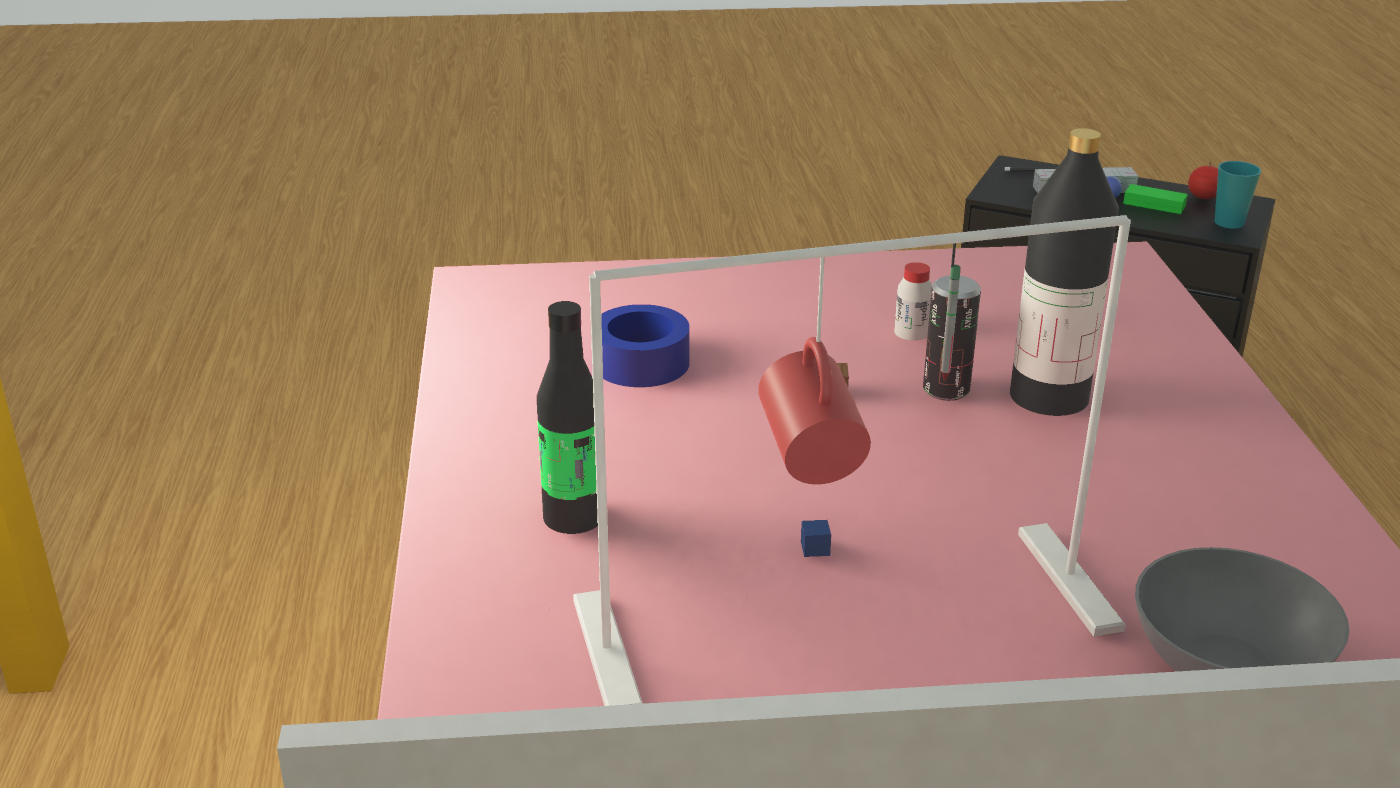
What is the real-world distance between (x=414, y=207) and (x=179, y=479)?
1.36m

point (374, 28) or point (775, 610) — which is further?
point (374, 28)

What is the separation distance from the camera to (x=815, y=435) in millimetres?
1227

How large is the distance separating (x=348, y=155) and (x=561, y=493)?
3276 mm

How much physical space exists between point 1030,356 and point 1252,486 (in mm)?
266

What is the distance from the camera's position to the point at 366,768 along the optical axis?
0.92m

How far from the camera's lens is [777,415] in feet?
4.12

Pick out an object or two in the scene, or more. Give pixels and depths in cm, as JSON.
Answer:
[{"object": "bowl", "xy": [1237, 611], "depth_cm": 137.5}]

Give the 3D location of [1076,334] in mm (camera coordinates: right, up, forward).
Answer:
(402, 64, 1646)

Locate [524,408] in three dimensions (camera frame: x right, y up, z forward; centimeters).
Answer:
(-19.4, -1.6, 170.4)

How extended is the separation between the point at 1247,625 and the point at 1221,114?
3.84 metres

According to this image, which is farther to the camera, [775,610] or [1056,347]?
[1056,347]

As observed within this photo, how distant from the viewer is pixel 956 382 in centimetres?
170.7

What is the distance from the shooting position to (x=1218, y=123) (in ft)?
15.72

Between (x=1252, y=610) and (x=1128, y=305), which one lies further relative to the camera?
(x=1128, y=305)

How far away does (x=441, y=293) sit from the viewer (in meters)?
1.95

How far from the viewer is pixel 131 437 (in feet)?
10.41

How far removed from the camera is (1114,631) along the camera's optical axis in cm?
136.9
